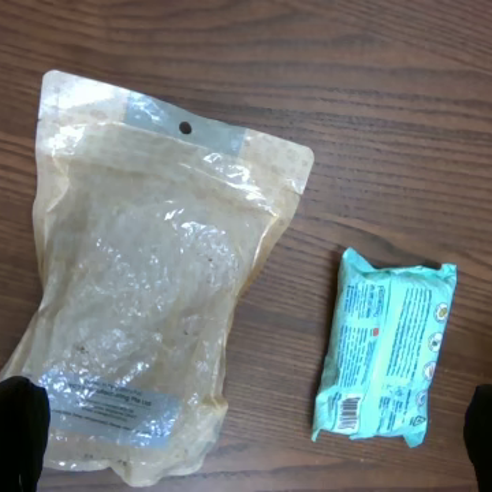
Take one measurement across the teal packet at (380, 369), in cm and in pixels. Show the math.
Actual size: about 11.5 cm
Edges: (368, 437), (399, 269)
Apparent size = sqrt((399 - 368)^2 + (437 - 269)^2) = 171 px
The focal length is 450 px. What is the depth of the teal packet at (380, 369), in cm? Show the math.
Distance from the camera = focal length * actual size / apparent size = 450 * 11.5 / 171 = 30.3 cm
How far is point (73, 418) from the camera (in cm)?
24.6
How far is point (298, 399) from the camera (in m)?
0.301
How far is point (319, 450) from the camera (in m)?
0.306
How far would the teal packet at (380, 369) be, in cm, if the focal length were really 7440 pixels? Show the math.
Distance from the camera = focal length * actual size / apparent size = 7440 * 11.5 / 171 = 500.4 cm
